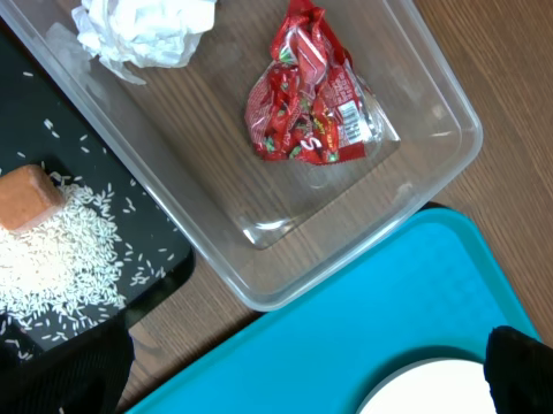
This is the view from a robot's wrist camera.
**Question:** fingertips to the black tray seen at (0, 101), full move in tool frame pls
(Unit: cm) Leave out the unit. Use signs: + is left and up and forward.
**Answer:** (22.7, 2.3, 20.7)

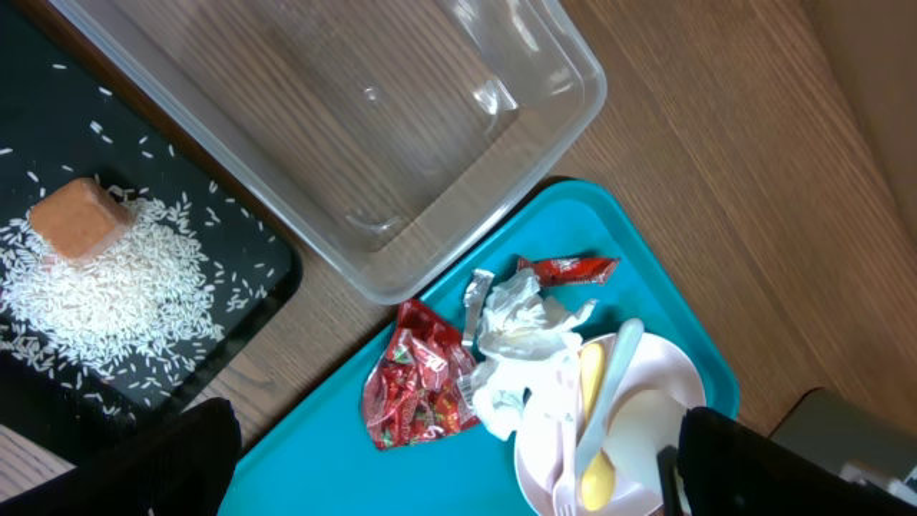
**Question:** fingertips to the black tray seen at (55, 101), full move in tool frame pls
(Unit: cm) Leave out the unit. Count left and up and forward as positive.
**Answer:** (24.2, 3.6, 21.8)

